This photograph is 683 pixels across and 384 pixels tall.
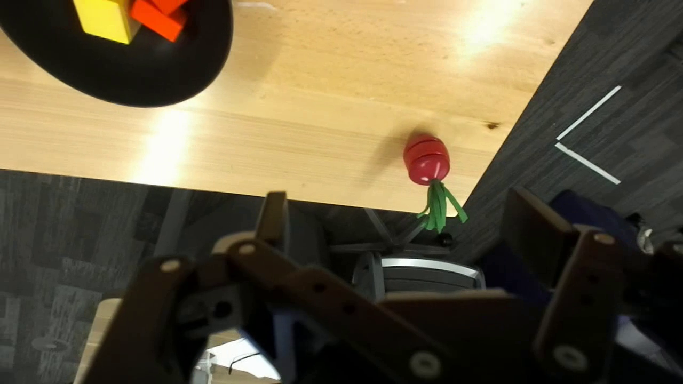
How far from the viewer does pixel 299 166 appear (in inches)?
19.13

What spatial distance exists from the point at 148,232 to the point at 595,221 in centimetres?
180.2

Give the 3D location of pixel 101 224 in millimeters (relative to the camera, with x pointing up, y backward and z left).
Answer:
(-127, -1627, 1000)

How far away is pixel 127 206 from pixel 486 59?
1.549 meters

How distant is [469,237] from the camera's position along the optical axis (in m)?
1.803

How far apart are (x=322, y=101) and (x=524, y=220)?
1.041 ft

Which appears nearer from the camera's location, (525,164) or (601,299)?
(601,299)

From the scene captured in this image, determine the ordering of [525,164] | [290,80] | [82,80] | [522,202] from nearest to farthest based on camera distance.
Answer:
[522,202] → [82,80] → [290,80] → [525,164]

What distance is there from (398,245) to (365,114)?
117.0cm

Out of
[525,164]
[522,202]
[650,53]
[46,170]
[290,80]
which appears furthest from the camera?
[525,164]

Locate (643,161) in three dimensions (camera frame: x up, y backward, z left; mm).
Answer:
(130, -1546, -1187)

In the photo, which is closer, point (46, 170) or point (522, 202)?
point (522, 202)

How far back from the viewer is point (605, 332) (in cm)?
7.3

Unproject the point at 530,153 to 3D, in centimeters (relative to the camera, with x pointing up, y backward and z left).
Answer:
(15.7, -151.4, -72.4)

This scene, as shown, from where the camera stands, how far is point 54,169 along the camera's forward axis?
488mm

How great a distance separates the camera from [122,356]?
7.4 cm

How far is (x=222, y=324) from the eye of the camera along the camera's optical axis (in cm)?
10.3

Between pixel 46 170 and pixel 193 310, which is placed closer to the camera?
pixel 193 310

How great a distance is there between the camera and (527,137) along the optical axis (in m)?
1.468

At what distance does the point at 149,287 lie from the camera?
9.3cm

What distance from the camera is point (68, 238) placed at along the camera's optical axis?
66.03 inches

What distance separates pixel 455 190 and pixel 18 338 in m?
2.702

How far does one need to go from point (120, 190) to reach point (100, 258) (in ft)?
1.513
